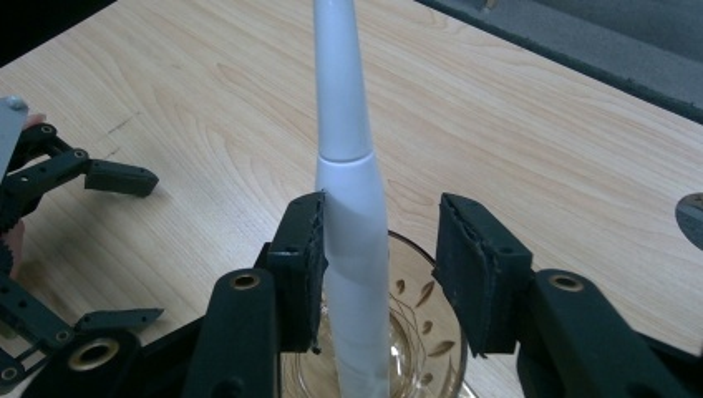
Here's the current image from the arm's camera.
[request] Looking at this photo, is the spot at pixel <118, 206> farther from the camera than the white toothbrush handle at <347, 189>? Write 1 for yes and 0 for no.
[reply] 1
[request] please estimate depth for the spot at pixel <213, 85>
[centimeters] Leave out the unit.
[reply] 31.1
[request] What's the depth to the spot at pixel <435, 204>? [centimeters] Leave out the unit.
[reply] 25.3
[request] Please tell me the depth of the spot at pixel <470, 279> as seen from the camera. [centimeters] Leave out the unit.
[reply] 7.9
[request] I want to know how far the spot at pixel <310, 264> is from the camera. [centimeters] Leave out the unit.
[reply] 7.4
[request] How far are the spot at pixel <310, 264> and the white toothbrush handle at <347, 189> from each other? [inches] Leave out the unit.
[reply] 0.9
